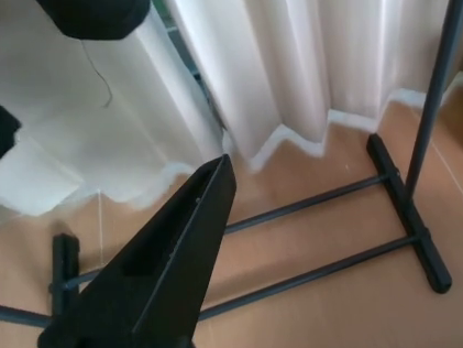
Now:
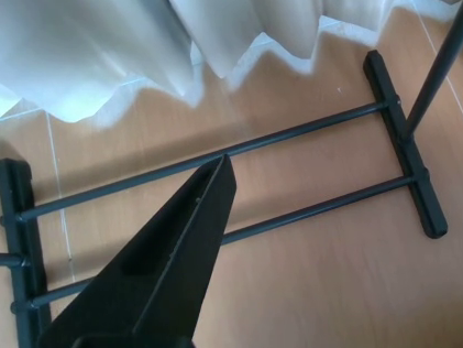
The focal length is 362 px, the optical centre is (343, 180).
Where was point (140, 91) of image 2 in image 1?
[178, 175]
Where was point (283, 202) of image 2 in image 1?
[299, 263]
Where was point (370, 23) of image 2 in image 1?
[369, 112]
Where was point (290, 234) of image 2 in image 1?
[307, 292]
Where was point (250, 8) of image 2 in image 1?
[272, 105]
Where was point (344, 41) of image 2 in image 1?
[349, 129]
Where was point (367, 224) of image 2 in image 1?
[377, 281]
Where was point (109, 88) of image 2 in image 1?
[154, 171]
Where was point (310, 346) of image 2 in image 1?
out of view
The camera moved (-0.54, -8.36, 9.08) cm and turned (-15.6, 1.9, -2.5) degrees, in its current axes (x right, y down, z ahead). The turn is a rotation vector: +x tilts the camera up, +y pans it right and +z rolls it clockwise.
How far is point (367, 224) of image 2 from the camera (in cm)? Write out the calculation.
Match in image 1: (377, 281)
Lens distortion: small
Without the rotation = (377, 281) rotated by (15.6, -1.9, 2.5) degrees = (362, 181)
Shift in y = 181 - 224 = -43 px
Pixels from centre = 181 - 180 = 1 px
Depth = (focal length * move down - pixels from centre * move ahead) / shift = (362 * (-8.36) - 1 * 9.08) / (-43) = (-3026.32 - 9.08) / (-43) = -3035.4 / (-43) = 70.6 cm
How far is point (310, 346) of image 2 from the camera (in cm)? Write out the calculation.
Match in image 1: out of view, so can't triangulate
Depth by eye ~ 64.8 cm
